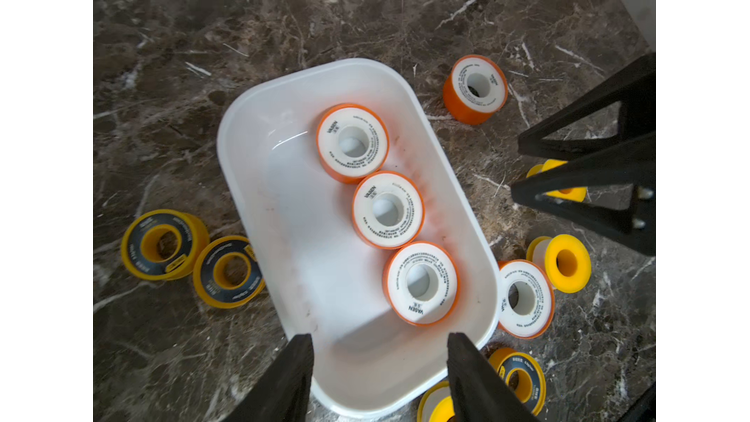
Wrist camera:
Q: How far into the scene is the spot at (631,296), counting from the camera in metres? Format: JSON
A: {"estimate_m": 0.287}
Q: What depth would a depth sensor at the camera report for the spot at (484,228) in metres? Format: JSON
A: {"estimate_m": 0.270}
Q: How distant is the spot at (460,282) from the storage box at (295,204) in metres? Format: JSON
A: {"estimate_m": 0.174}
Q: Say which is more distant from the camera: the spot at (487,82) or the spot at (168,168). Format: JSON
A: {"estimate": "spot at (487,82)"}
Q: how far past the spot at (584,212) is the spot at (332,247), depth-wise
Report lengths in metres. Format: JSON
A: {"estimate_m": 0.087}
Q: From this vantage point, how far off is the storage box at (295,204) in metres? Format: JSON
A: {"estimate_m": 0.234}
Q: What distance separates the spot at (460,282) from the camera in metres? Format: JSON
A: {"estimate_m": 0.223}
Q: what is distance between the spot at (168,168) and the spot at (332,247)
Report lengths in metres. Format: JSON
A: {"estimate_m": 0.168}
